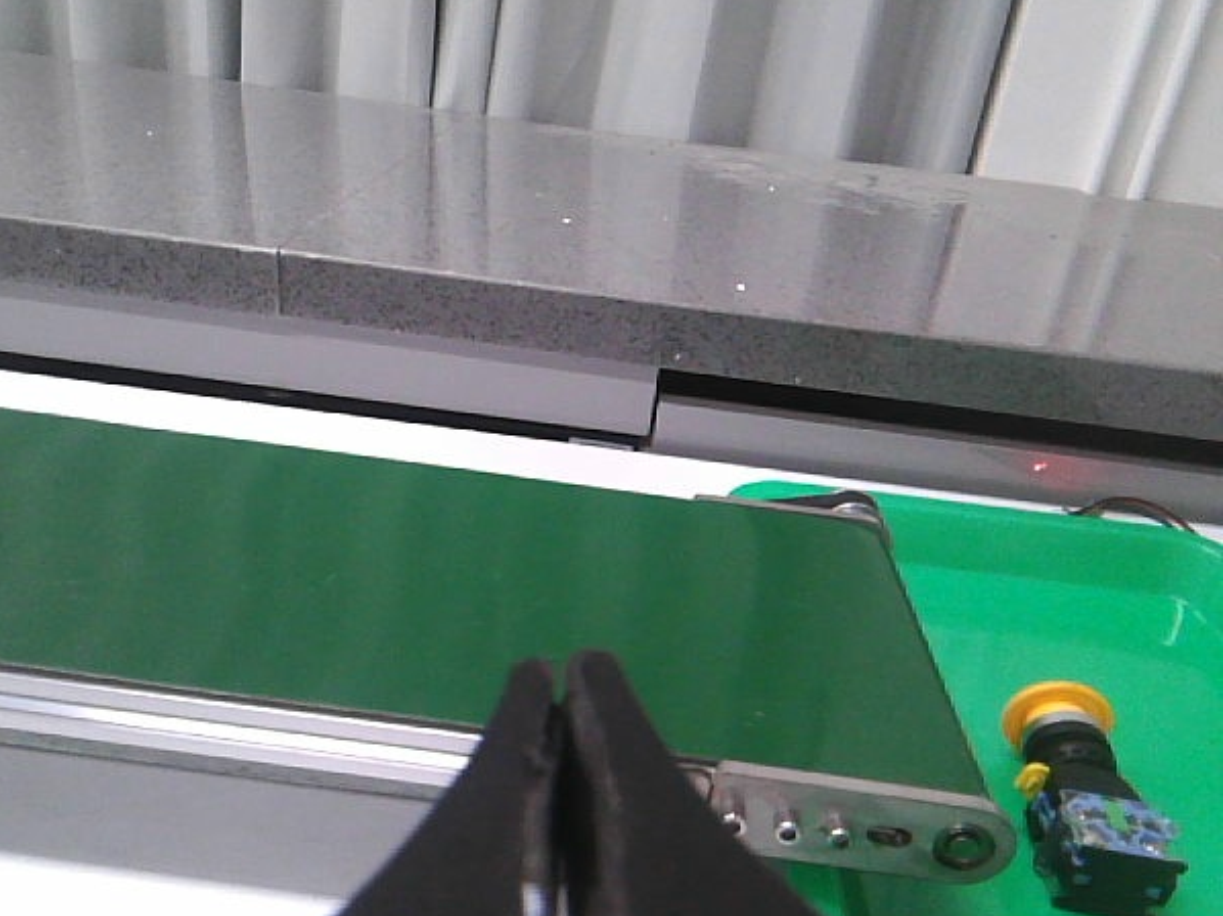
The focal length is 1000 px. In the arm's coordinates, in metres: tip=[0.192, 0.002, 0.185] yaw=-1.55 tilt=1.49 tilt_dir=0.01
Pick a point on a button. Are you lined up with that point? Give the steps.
Button: at (1080, 777)
Where the gripper would land if lowered vertically: below the picture
Gap right in the picture ≈ 0.177 m
Gap up in the picture ≈ 0.171 m
Picture right, in the arm's axes = (cos(yaw), sin(yaw)) = (cos(-1.55), sin(-1.55)) = (0.021, -1.000)
Picture up, in the arm's axes = (-sin(yaw), cos(yaw)) = (1.000, 0.021)
Move = gap right × picture right + gap up × picture up = 0.177 × (0.021, -1.000) + 0.171 × (1.000, 0.021) = (0.175, -0.173) m
New position = tip + move = (0.192, 0.002) + (0.175, -0.173) = (0.367, -0.171) m
Length of the move = √(0.175² + (-0.173)²) = 0.246 m
Lined up (within 0.02 m)? 0.246 ≥ 0.02, so no
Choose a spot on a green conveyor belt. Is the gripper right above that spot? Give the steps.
Green conveyor belt: at (408, 575)
Where the gripper would land if lowered vertically: below the picture
Gap right in the picture ≈ -0.051 m
Gap up in the picture ≈ 0.199 m
Picture right, in the arm's axes = (cos(yaw), sin(yaw)) = (cos(-1.55), sin(-1.55)) = (0.021, -1.000)
Picture up, in the arm's axes = (-sin(yaw), cos(yaw)) = (1.000, 0.021)
Move = gap right × picture right + gap up × picture up = -0.051 × (0.021, -1.000) + 0.199 × (1.000, 0.021) = (0.198, 0.055) m
New position = tip + move = (0.192, 0.002) + (0.198, 0.055) = (0.390, 0.057) m
Length of the move = √(0.198² + 0.055²) = 0.205 m
Lined up (within 0.02 m)? 0.205 ≥ 0.02, so no
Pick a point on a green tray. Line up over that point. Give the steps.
Green tray: at (978, 608)
Where the gripper would land if lowered vertically: below the picture
Gap right in the picture ≈ 0.205 m
Gap up in the picture ≈ 0.320 m
Picture right, in the arm's axes = (cos(yaw), sin(yaw)) = (cos(-1.55), sin(-1.55)) = (0.021, -1.000)
Picture up, in the arm's axes = (-sin(yaw), cos(yaw)) = (1.000, 0.021)
Move = gap right × picture right + gap up × picture up = 0.205 × (0.021, -1.000) + 0.320 × (1.000, 0.021) = (0.324, -0.198) m
New position = tip + move = (0.192, 0.002) + (0.324, -0.198) = (0.516, -0.196) m
Length of the move = √(0.324² + (-0.198)²) = 0.380 m
Lined up already (within 0.02 m)? 0.380 ≥ 0.02, so no
